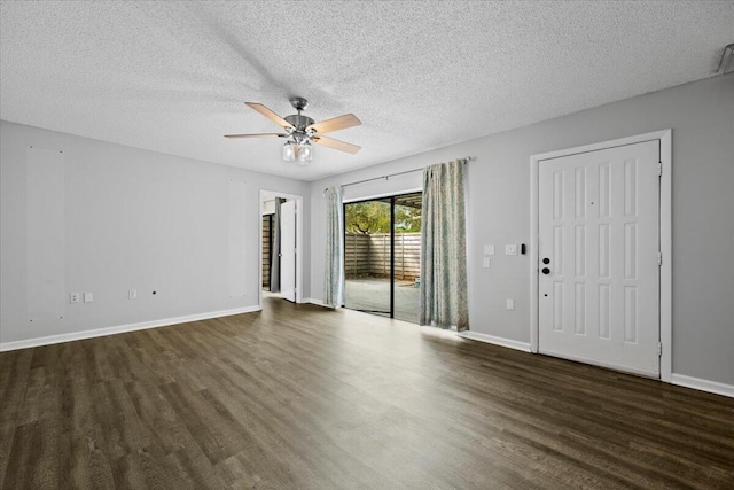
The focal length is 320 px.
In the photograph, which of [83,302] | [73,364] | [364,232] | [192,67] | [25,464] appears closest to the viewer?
[25,464]

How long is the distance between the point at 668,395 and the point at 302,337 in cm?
372

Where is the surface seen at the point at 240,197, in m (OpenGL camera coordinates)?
(-2.30, 0.85, -5.80)

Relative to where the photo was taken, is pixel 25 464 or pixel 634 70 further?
pixel 634 70

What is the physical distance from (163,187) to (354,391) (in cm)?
433

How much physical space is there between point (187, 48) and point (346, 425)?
9.60 feet

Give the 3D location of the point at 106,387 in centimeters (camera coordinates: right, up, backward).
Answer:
(-226, -123, -277)

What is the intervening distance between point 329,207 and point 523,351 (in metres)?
4.14

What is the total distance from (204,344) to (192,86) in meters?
2.90

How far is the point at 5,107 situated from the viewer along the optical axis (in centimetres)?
333

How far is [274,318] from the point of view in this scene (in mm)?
5379

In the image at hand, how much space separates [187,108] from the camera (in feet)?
11.0

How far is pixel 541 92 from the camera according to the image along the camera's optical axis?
9.87 feet

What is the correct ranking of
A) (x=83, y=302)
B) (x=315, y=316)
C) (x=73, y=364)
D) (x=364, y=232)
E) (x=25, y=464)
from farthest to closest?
(x=364, y=232)
(x=315, y=316)
(x=83, y=302)
(x=73, y=364)
(x=25, y=464)

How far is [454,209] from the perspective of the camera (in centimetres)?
440

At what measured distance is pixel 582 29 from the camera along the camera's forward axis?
84.5 inches

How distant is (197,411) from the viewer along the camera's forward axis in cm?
237

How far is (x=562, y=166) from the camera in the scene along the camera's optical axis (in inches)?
138

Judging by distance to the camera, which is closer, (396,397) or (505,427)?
(505,427)

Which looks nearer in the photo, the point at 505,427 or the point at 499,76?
the point at 505,427

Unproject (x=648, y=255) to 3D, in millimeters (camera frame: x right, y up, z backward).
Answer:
(2653, -97, -3014)

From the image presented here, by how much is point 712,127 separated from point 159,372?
5.44 m

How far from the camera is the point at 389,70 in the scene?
2.63 meters
